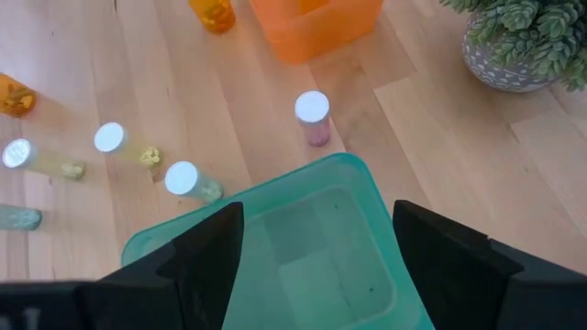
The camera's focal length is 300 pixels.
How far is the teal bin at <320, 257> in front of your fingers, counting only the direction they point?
11.5cm
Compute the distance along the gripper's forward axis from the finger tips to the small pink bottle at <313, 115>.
12.8cm
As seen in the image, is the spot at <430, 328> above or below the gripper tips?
below
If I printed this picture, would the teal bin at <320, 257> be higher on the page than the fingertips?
no
